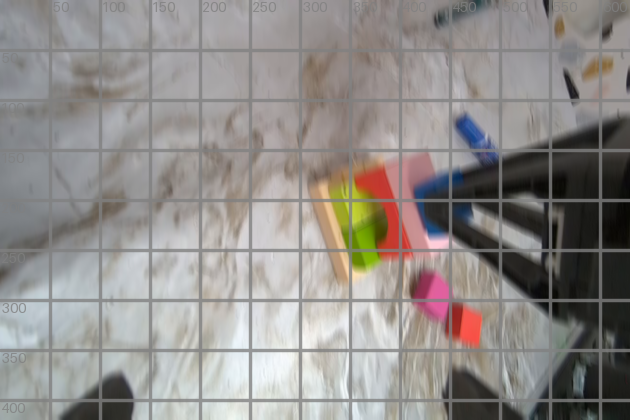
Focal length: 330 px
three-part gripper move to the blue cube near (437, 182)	87 millimeters right / 16 millimeters up / 113 millimeters forward
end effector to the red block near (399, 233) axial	122 millimeters
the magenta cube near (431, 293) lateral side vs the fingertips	Right
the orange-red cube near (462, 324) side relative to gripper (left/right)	Right
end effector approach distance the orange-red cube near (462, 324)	164 millimeters
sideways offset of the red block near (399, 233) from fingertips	73 millimeters right
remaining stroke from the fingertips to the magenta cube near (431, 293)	164 millimeters
